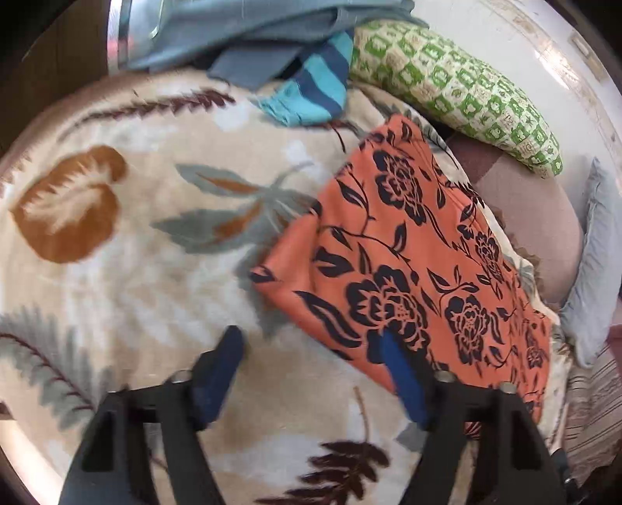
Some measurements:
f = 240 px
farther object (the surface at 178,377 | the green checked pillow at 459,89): the green checked pillow at 459,89
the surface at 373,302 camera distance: 0.150 metres
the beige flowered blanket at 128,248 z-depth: 0.124 metres
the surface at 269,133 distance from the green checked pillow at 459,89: 0.343 metres
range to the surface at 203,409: 0.061 metres
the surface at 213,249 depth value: 0.149 metres
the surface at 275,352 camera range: 0.136 metres
